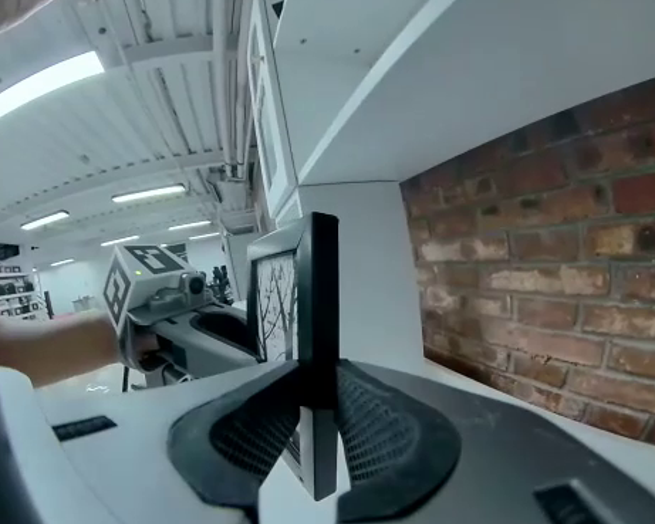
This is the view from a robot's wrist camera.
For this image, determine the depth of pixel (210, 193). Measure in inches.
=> about 136.3in
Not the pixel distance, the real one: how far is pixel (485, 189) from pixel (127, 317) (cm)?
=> about 54.7cm
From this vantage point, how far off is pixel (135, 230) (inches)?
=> about 128.9in
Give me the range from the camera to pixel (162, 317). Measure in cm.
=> about 15.5cm
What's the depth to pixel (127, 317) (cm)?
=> about 13.8cm
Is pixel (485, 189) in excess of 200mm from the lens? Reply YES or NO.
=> YES
